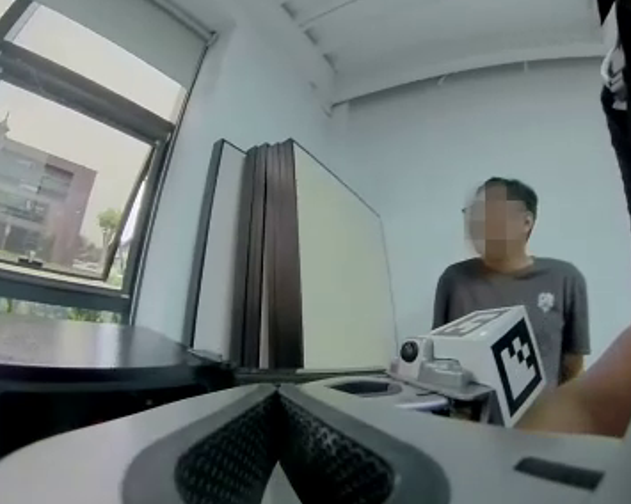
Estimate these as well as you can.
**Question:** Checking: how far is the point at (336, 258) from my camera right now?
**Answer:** It's about 102.7 centimeters away.

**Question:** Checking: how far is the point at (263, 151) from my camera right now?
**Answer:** It's about 104.2 centimeters away.

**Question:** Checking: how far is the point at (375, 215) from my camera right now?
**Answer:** It's about 157.8 centimeters away.

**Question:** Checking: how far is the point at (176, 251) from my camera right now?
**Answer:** It's about 90.2 centimeters away.

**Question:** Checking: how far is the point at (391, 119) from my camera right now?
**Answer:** It's about 175.8 centimeters away.

